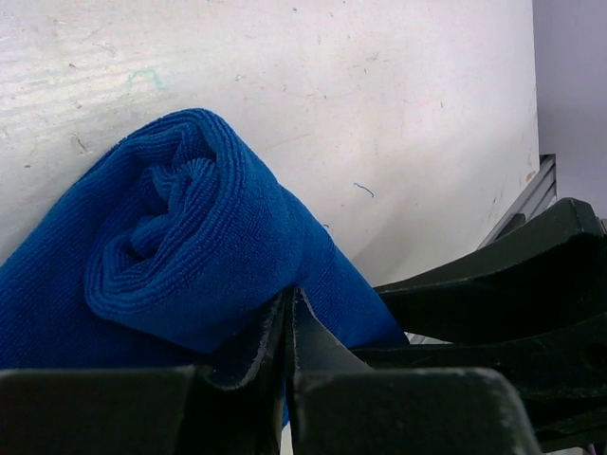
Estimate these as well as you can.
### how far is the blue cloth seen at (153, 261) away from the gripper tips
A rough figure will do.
6 cm

